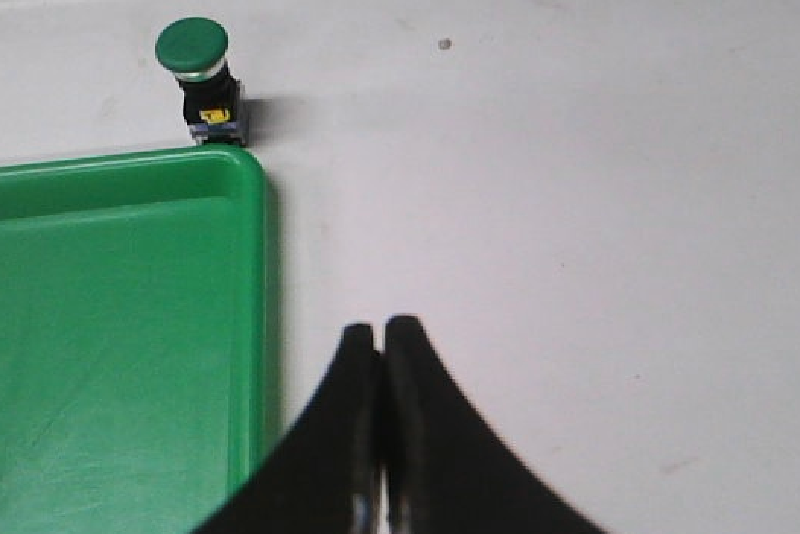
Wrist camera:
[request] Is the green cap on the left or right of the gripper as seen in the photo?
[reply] The green cap? left.
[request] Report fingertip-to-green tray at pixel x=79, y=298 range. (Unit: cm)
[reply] Looks like 31.8 cm.
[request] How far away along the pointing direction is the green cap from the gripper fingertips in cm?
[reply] Approx. 28.5 cm.
